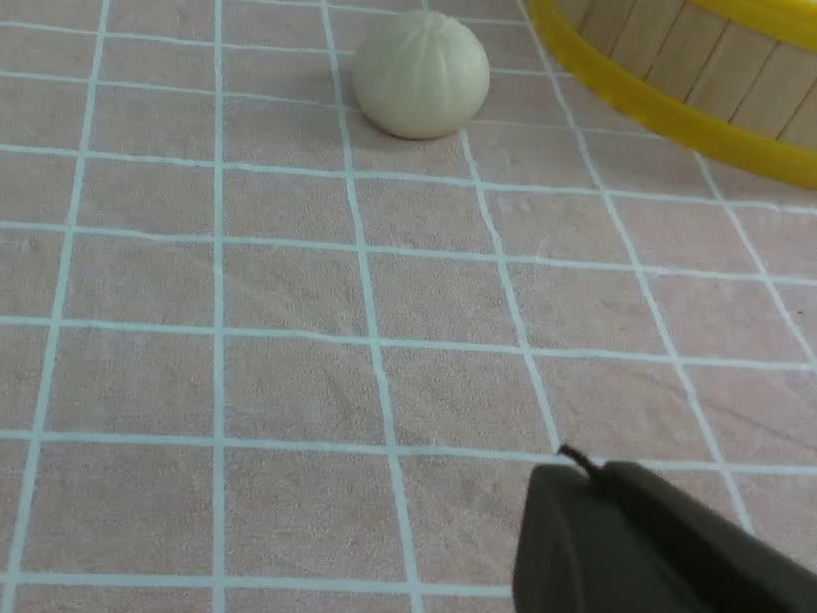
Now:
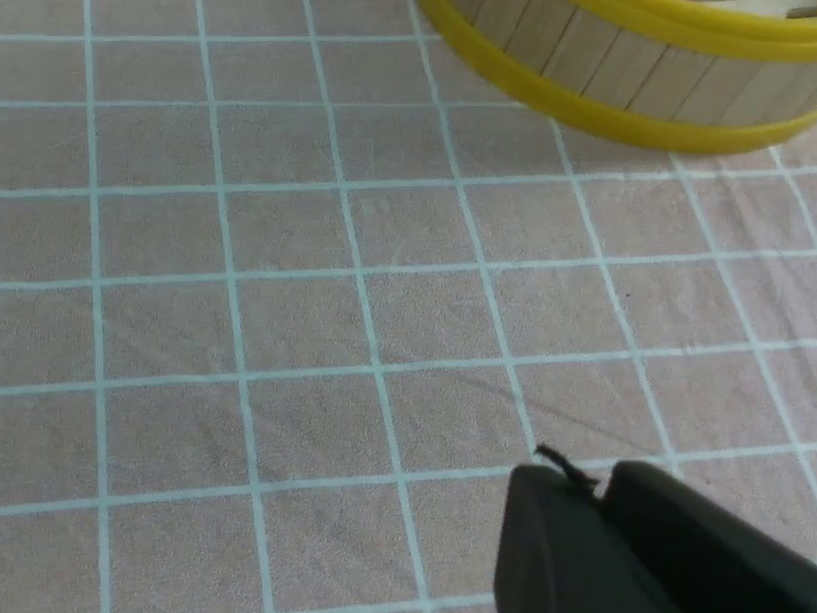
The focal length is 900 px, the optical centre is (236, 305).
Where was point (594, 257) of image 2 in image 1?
[758, 274]
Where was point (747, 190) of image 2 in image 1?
out of view
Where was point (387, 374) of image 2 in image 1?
[538, 357]
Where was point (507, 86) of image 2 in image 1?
[646, 118]
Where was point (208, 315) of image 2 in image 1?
[338, 281]
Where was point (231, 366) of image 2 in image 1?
[362, 331]
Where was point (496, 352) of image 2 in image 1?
[661, 350]
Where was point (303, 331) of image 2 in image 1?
[442, 307]
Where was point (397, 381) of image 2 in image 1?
[550, 365]
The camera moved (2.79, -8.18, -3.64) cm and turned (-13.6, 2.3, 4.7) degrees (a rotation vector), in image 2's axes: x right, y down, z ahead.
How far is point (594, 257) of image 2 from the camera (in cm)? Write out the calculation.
Same point in image 1: (758, 274)
Lens distortion: small
Corrected for the turn = (758, 274) rotated by (13.6, -2.3, -4.7) degrees = (718, 15)
Shift in y = 15 - 257 = -242 px
Pixels from centre = 15 - 305 = -290 px
Depth = (focal length * move down - pixels from centre * move ahead) / shift = (900 * (-8.18) - (-290) * (-3.64)) / (-242) = (-7362 - 1055.6) / (-242) = -8417.6 / (-242) = 34.8 cm
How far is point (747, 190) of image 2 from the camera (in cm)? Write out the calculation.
Same point in image 1: out of view, so can't triangulate
Estimated depth: about 37.3 cm
